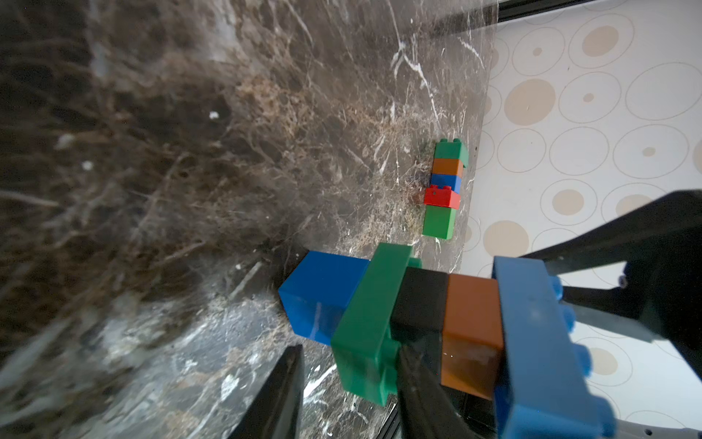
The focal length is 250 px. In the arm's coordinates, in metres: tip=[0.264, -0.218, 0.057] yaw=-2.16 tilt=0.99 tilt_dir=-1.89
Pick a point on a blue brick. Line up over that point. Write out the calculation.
Blue brick: at (315, 291)
Spot straight below the gripper: (348, 358)
Gap right in the image ≈ 0.014 m (measured parallel to the ground, though from here the point appears left of the landing spot)
Gap up in the image ≈ 0.011 m
Image right, in the arm's axes = (cos(yaw), sin(yaw)) = (cos(-2.16), sin(-2.16)) = (-0.556, -0.831)
Image up, in the arm's axes = (-sin(yaw), cos(yaw)) = (0.831, -0.556)
Move = gap right × image right + gap up × image up = 0.014 × (-0.556, -0.831) + 0.011 × (0.831, -0.556) = (0.001, -0.018) m
Goal = tip + move = (0.264, -0.218) + (0.001, -0.018) = (0.265, -0.236) m
Length of the move = √(0.001² + (-0.018)²) = 0.018 m
Lined up before moving (within 0.02 m)? 0.018 < 0.02, so yes
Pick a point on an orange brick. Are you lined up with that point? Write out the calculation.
Orange brick: at (474, 342)
Spot straight below the gripper: (348, 358)
Gap right in the image ≈ 0.020 m
Gap up in the image ≈ 0.012 m
Image right, in the arm's axes = (cos(yaw), sin(yaw)) = (cos(-2.16), sin(-2.16)) = (-0.556, -0.831)
Image up, in the arm's axes = (-sin(yaw), cos(yaw)) = (0.831, -0.556)
Move = gap right × image right + gap up × image up = 0.020 × (-0.556, -0.831) + 0.012 × (0.831, -0.556) = (-0.001, -0.023) m
Goal = tip + move = (0.264, -0.218) + (-0.001, -0.023) = (0.263, -0.241) m
Length of the move = √((-0.001)² + (-0.023)²) = 0.023 m
Lined up (within 0.02 m)? 0.023 ≥ 0.02, so no
